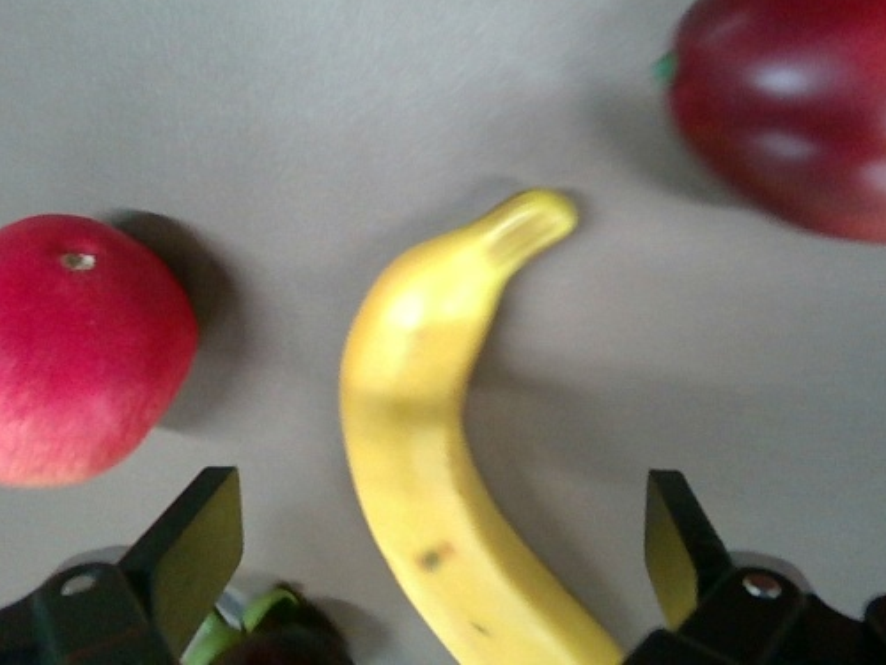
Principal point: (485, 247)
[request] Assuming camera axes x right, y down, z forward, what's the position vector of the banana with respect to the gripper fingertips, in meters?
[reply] (0.007, 0.038, 0.041)
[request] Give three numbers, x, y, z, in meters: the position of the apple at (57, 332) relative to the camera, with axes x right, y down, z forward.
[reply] (-0.114, 0.023, 0.181)
